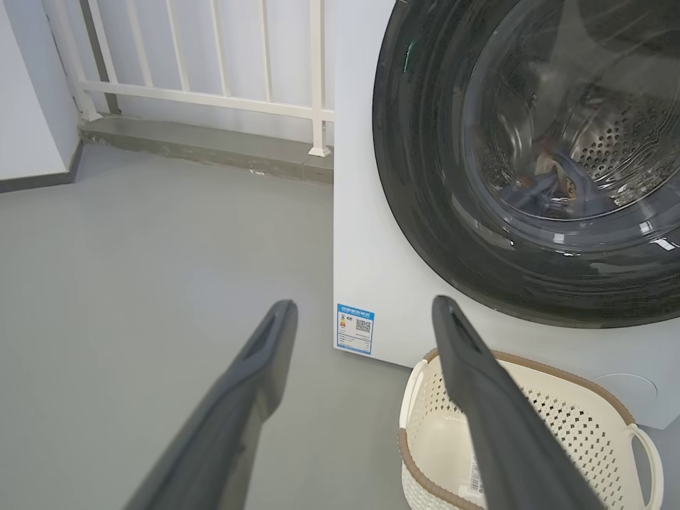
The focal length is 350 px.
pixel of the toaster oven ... no toaster oven visible
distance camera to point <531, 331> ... 468 millimetres
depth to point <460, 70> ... 336 millimetres
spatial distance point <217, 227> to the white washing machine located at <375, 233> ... 688 millimetres
